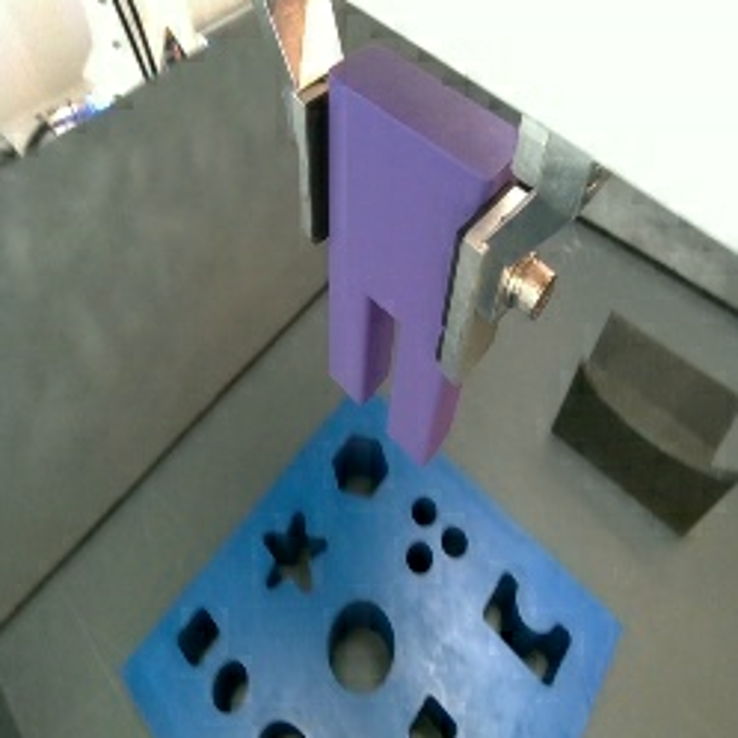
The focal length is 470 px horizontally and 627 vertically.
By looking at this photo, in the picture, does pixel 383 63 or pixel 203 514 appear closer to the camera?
pixel 383 63

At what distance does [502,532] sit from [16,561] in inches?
14.32

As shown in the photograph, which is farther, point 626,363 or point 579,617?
point 626,363

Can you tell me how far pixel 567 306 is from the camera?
0.50 meters

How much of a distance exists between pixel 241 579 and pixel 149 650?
6.4cm

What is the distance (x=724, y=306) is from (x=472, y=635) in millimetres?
414

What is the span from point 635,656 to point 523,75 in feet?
1.20

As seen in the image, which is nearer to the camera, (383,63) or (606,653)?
(383,63)

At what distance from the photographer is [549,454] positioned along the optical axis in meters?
0.42

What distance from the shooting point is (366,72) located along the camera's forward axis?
131 millimetres

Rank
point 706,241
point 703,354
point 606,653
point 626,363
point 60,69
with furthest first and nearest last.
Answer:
point 60,69
point 706,241
point 703,354
point 626,363
point 606,653

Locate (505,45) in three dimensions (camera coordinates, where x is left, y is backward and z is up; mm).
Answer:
(-23, -80, 42)

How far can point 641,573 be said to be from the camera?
0.37m

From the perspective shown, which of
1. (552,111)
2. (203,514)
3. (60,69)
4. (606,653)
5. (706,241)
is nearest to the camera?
(552,111)

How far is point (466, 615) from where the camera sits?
0.992 ft

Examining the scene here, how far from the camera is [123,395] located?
1.274 feet

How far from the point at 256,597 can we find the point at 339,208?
0.23 meters

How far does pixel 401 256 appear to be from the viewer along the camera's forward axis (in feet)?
0.49

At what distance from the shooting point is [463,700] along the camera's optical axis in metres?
0.28

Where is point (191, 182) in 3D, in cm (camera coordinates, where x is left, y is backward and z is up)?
(16.3, -42.2, 12.8)

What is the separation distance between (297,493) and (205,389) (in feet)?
0.47

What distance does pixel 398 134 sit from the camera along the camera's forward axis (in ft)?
0.41

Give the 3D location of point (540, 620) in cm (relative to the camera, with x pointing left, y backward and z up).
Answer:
(-11.2, -30.1, -12.3)
